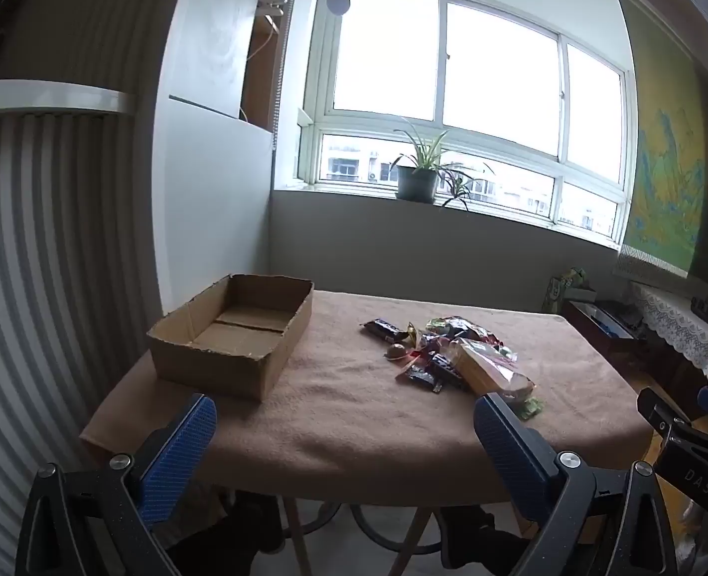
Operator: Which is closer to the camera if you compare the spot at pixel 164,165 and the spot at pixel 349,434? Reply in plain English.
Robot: Going with the spot at pixel 349,434.
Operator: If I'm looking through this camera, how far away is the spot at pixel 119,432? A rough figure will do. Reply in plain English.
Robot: I'd say 0.23 m.
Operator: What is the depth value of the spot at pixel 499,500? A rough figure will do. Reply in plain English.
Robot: The spot at pixel 499,500 sits about 0.27 m away.
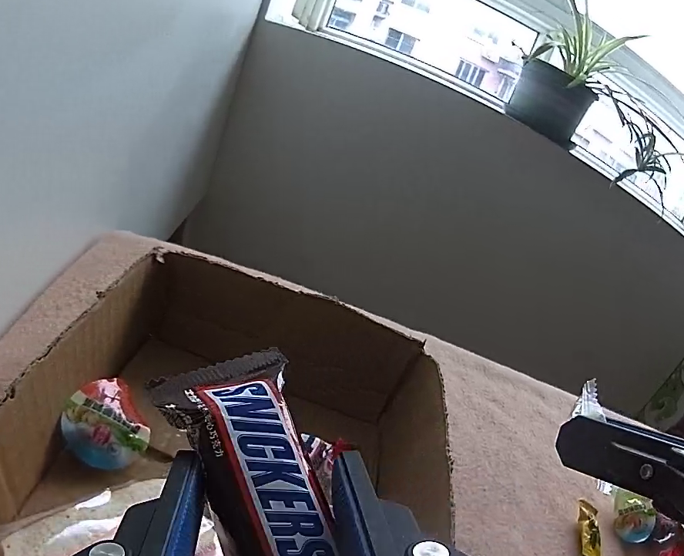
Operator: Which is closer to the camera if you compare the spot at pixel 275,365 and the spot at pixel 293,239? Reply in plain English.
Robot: Going with the spot at pixel 275,365.
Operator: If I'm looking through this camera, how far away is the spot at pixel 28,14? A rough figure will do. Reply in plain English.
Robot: I'd say 0.16 m.
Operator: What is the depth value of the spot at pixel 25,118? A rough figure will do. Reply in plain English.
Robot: The spot at pixel 25,118 sits about 0.19 m away.
